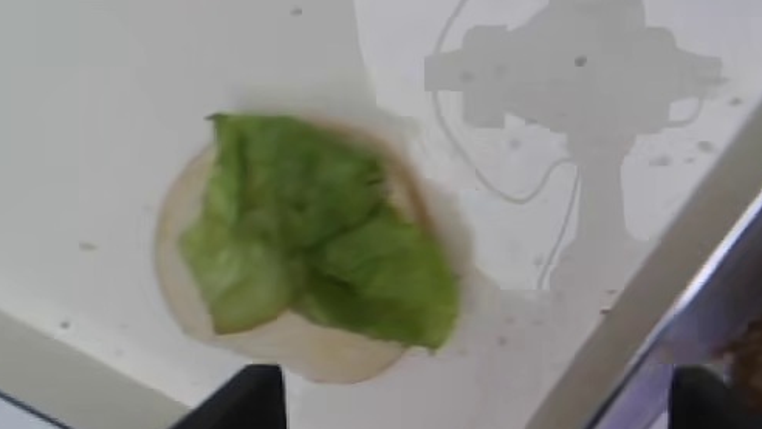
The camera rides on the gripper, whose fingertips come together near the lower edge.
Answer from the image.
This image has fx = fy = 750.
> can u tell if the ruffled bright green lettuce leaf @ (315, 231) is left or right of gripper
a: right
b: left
b
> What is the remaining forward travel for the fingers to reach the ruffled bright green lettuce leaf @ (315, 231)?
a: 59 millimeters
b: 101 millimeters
b
